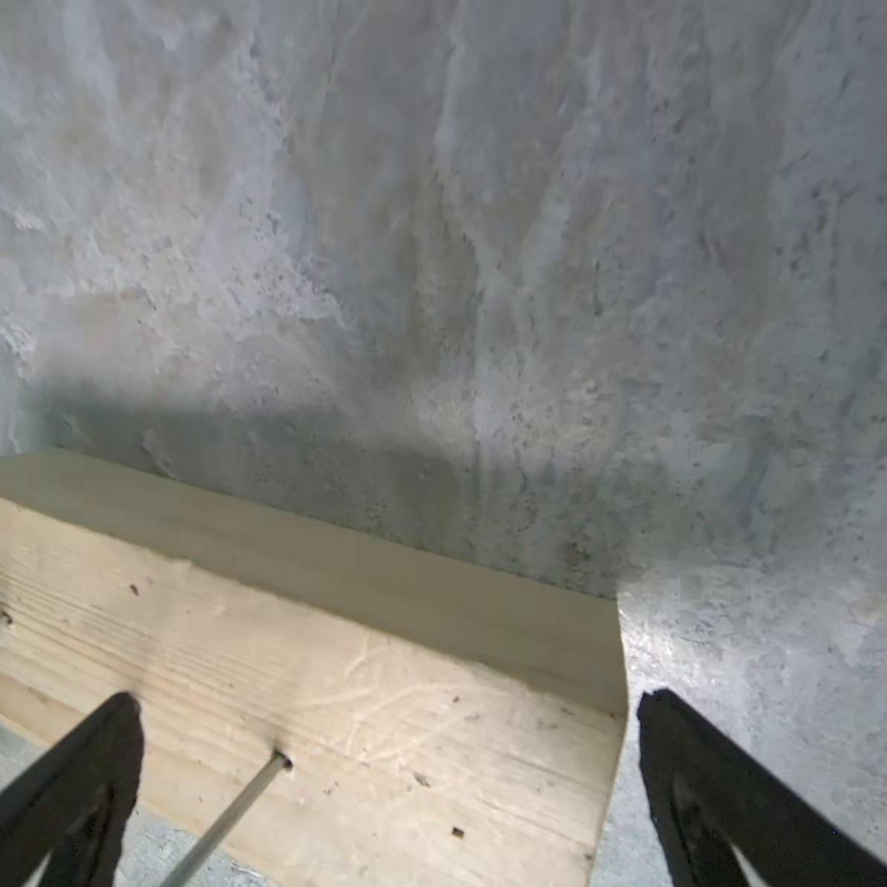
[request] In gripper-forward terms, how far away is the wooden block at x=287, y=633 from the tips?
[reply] It's 0.022 m.
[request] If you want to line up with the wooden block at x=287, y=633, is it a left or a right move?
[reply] Going by the photo, left.
